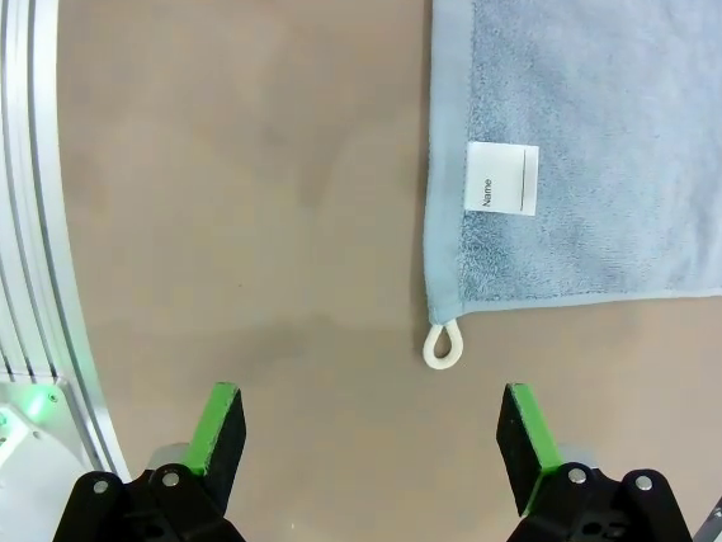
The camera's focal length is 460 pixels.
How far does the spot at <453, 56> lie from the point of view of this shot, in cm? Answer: 18 centimeters
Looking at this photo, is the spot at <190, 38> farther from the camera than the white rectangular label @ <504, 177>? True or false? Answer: False
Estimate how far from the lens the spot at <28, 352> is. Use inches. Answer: 14 inches
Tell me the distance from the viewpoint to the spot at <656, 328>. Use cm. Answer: 25 centimeters
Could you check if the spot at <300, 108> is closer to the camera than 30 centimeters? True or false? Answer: True
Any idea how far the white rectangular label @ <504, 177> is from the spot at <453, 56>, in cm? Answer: 6 centimeters
